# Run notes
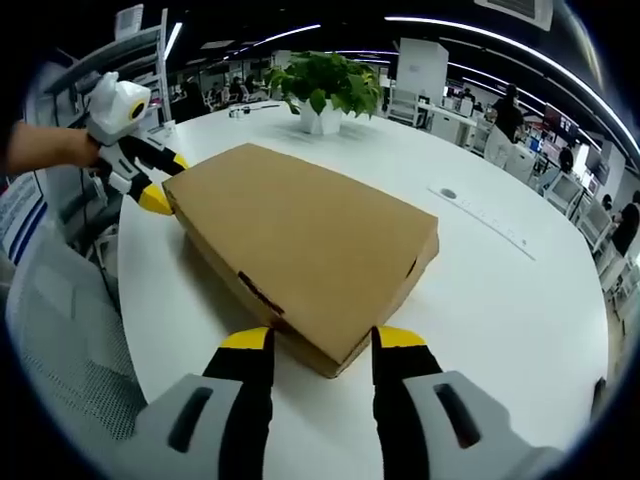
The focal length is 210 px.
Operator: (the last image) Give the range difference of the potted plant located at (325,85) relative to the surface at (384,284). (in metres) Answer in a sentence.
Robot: The depth of the potted plant located at (325,85) minus the depth of the surface at (384,284) comes out to 0.370 m.
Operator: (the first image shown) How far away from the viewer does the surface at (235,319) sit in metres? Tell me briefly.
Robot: The depth of the surface at (235,319) is 0.191 m.
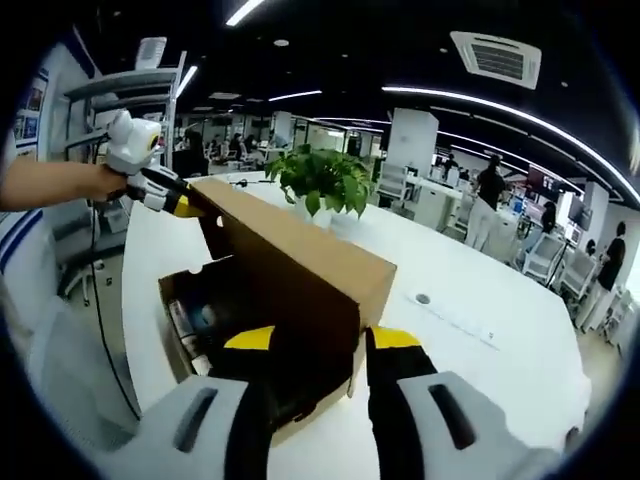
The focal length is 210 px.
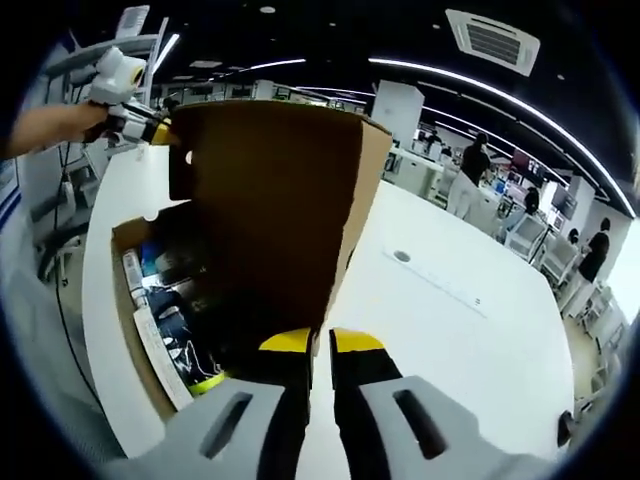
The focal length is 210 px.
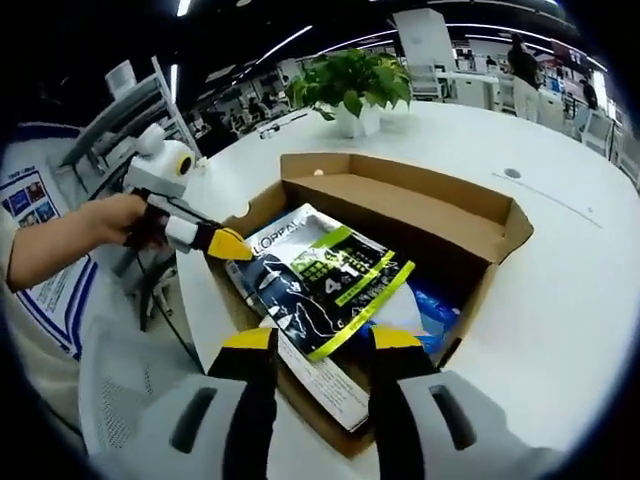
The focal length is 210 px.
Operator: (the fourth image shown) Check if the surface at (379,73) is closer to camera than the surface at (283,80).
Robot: Yes.
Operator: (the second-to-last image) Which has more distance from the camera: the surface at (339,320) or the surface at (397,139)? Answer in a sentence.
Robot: Between the surface at (397,139) and the surface at (339,320), the one lying at greater depth is the surface at (397,139).
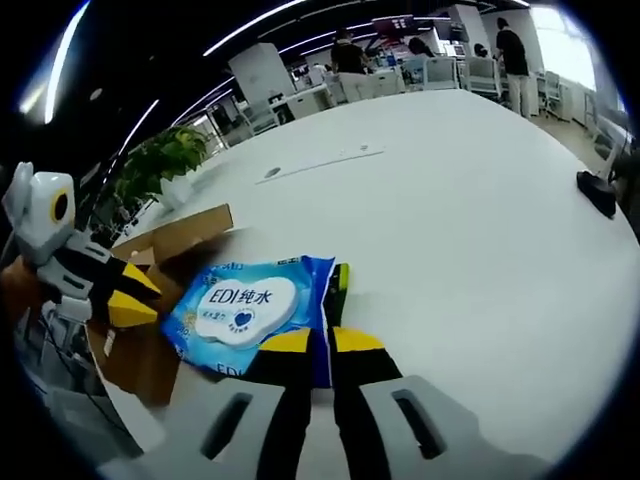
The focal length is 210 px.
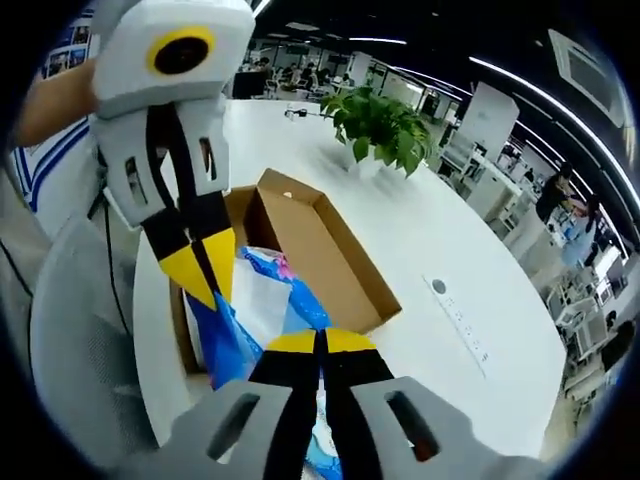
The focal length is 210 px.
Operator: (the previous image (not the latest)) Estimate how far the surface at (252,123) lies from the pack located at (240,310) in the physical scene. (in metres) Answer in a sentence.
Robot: Measured point to point, the pack located at (240,310) and the surface at (252,123) are 3.480 m apart.
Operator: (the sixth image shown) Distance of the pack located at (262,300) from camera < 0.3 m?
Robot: Yes.
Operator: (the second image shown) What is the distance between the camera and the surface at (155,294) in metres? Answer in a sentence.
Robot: Along the camera's viewing axis, the surface at (155,294) is 0.339 m out.
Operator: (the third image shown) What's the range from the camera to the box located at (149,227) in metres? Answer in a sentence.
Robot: From the look of it, the box located at (149,227) is 0.252 m from the camera.
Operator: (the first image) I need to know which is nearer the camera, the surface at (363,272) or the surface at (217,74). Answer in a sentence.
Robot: The surface at (363,272) and the surface at (217,74) differ in depth, and the closer of them is the surface at (363,272).
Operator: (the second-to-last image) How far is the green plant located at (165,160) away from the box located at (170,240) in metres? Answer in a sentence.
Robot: The segment joining the green plant located at (165,160) and the box located at (170,240) has a length of 0.523 m.
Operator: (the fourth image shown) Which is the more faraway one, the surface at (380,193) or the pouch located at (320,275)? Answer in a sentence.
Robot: Between the surface at (380,193) and the pouch located at (320,275), the object deeper in the scene is the surface at (380,193).
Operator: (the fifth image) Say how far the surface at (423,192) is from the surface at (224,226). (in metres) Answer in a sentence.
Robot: The segment joining the surface at (423,192) and the surface at (224,226) has a length of 0.286 m.
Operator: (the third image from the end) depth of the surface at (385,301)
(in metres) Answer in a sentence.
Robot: The surface at (385,301) appears at a camera distance of 0.154 m.
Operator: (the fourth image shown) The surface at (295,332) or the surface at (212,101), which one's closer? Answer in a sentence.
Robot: Checking the surface at (212,101) against the surface at (295,332), the one with less depth is the surface at (295,332).
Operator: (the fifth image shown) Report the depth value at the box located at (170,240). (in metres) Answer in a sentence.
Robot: The box located at (170,240) appears at a camera distance of 0.200 m.
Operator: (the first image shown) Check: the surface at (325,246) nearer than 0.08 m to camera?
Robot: No.
